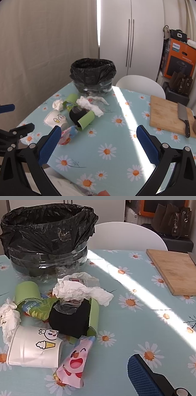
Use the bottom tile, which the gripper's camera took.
From where the picture was taken, the white paper cup at 33,349 is about 25.3cm away.
The bin at 47,236 is at a depth of 34.7cm.
Of the two, the tabletop at 113,377 and the point at 65,223, the farther is the point at 65,223.
The distance from the bin at 47,236 to the white paper cup at 33,349 is 23.6cm.
Going straight from the point at 191,306 to the tabletop at 113,377 covers 32.0cm.
Along the camera's viewing axis, the point at 160,222 is 109.1cm out.
The estimated distance from the point at 160,222 to the point at 65,223 is 97.9cm.
Comparing the point at 159,354 and the point at 191,306, the smaller distance from the camera belongs to the point at 159,354.
